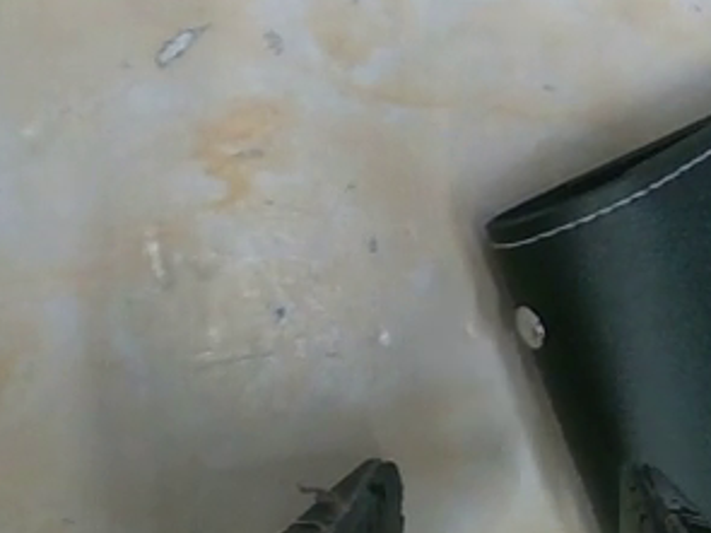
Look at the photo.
Judge whether point (697,360) lies more than 10 centimeters away from the camera.
A: No
B: Yes
B
Judge whether point (459,485) lies more than 34 centimeters away from the camera.
A: No
B: Yes
A
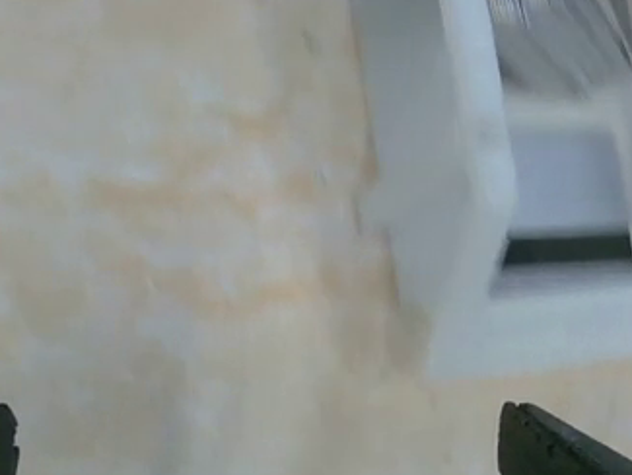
Judge whether point (92,257) lies more than 10 centimeters away from the camera.
A: Yes
B: No
A
Judge whether point (76,211) lies more than 20 centimeters away from the camera.
A: No
B: Yes
B
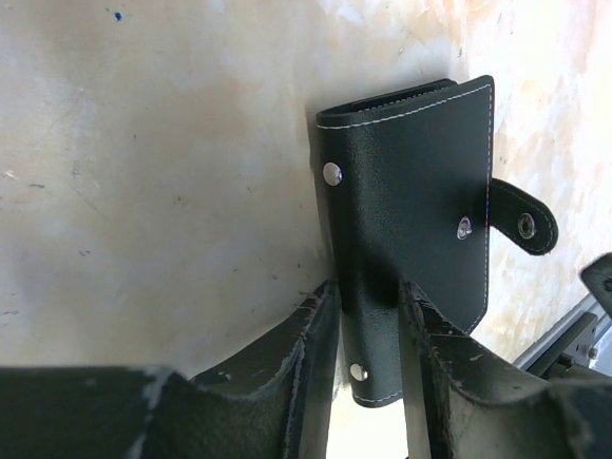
Judge whether point (450,25) lies more than 8 centimeters away from the camera.
A: No
B: Yes
B
Judge whether point (231,360) lies more than 4.9 centimeters away from the camera.
A: No
B: Yes
B
